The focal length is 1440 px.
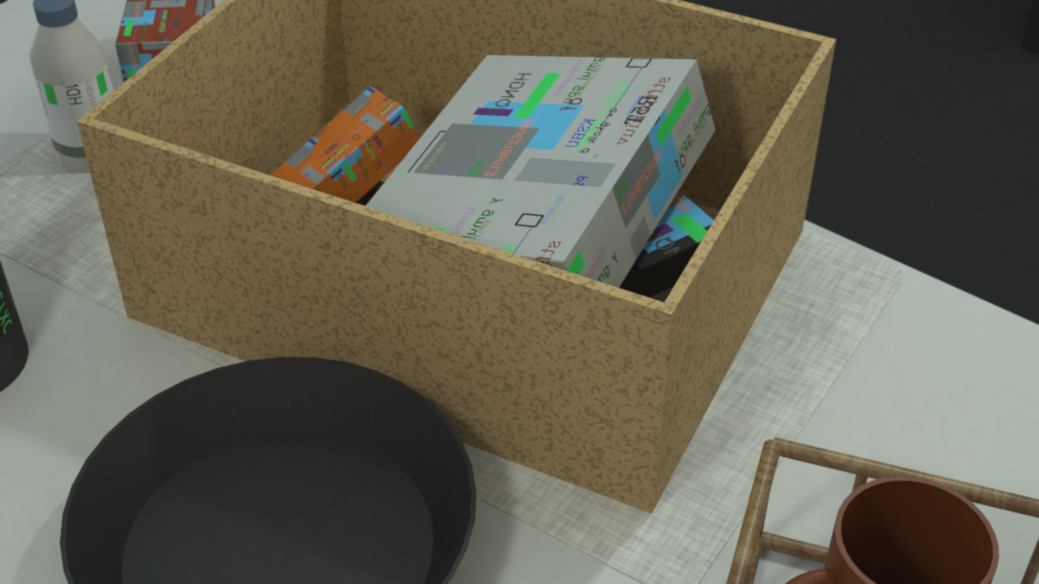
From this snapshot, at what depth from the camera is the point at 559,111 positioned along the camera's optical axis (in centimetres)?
95.9

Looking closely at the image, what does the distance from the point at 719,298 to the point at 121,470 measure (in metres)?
0.38

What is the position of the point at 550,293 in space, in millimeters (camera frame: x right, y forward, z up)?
(17, 803, -1)

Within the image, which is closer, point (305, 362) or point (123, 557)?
point (123, 557)

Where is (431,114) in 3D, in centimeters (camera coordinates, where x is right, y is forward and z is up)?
(-7.2, 117.2, 14.5)

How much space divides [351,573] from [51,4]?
19.63 inches

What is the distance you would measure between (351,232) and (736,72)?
1.065 ft

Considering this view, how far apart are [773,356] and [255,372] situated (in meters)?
0.35

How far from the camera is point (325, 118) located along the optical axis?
1.18 meters

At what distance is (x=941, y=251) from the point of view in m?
2.33

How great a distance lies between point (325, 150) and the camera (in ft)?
3.35

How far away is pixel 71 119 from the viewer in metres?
1.10

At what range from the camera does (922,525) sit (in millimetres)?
783

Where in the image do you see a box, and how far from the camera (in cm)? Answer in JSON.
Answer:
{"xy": [558, 158], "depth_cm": 91.8}

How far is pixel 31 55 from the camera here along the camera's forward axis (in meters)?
1.08

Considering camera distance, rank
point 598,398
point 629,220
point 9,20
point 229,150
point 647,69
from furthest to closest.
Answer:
point 9,20, point 229,150, point 647,69, point 629,220, point 598,398

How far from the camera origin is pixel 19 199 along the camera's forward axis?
43.81 inches

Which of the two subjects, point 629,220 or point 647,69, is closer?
point 629,220
